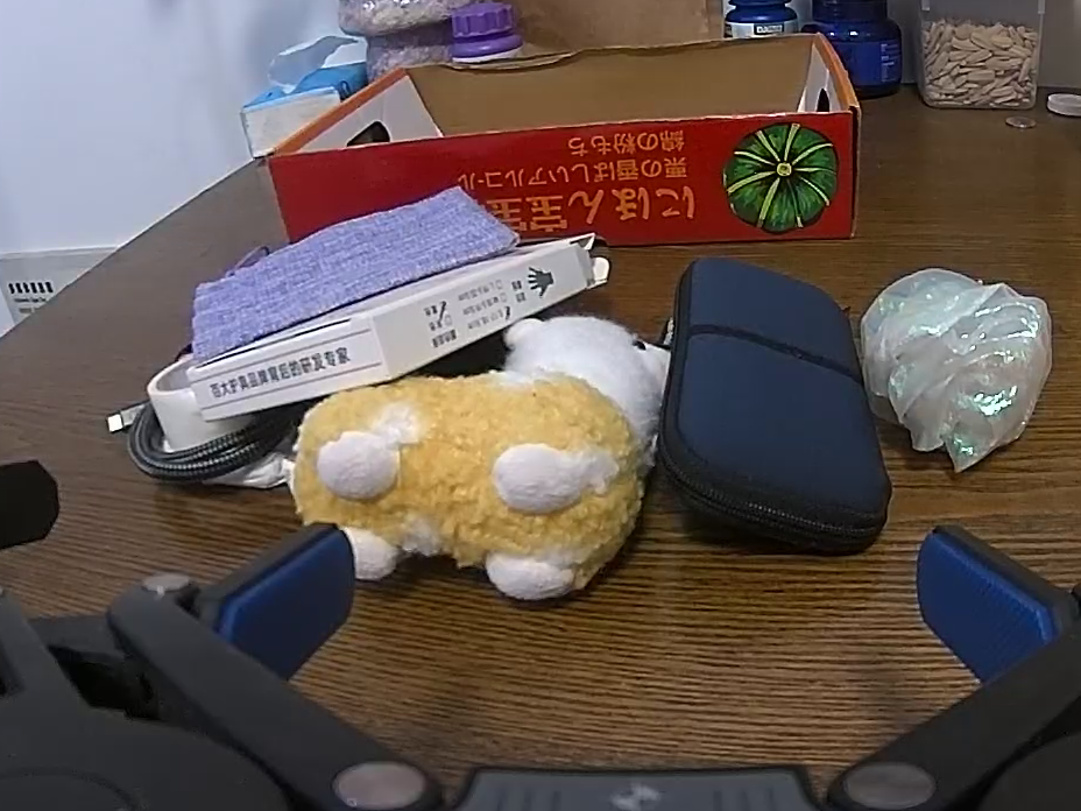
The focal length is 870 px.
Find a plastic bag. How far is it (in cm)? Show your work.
Location: (956, 351)
Edges: (914, 447), (981, 283)
Span in the image = √((981 - 914)² + (447 - 283)²) = 177 px
Real span ≈ 5.6 cm
Depth = focal length × real span / span in the image = 870 × 5.6 / 177 = 27.5 cm
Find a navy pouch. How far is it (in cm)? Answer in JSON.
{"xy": [768, 445], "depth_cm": 24.4}
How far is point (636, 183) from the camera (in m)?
0.441
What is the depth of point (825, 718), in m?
0.197
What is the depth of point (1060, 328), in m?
0.348
